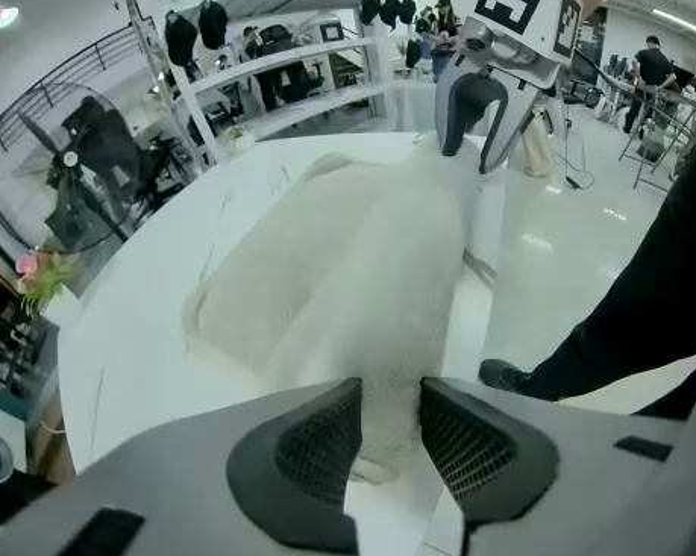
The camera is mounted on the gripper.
Question: Camera-to-point (558, 181) range?
Answer: ~124.2 cm

Question: need distance point (310, 271) to point (202, 384)
Answer: ~13.4 cm

Question: Not the pixel distance, the real one: how far is point (253, 391) from point (558, 181)?
Answer: ~218.3 cm

Question: Verify: point (310, 271) has smaller depth from the camera than point (522, 190). Write 1 for yes and 0 for no.
Answer: 1

Question: How much distance lies between point (492, 220) and point (443, 108), point to point?
Answer: ~13.3 cm

Question: What's the z-distance of point (492, 220) from the camera?
Answer: ~19.2 cm

Question: How much distance separates the camera from point (253, 391)?
Answer: ~15.8 cm

